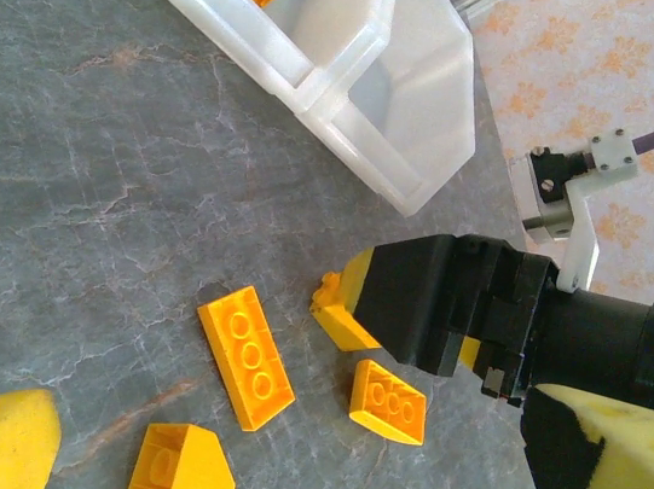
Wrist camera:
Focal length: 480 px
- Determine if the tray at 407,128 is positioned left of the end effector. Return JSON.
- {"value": false}
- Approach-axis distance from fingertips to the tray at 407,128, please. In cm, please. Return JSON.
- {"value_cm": 33.0}
